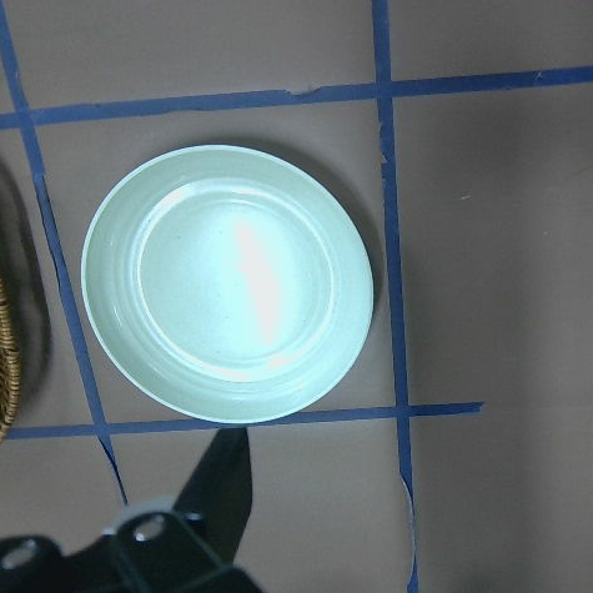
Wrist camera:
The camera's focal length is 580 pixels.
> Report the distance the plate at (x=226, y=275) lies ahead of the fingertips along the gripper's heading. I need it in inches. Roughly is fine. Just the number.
10
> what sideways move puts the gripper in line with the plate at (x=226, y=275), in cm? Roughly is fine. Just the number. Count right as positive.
-13
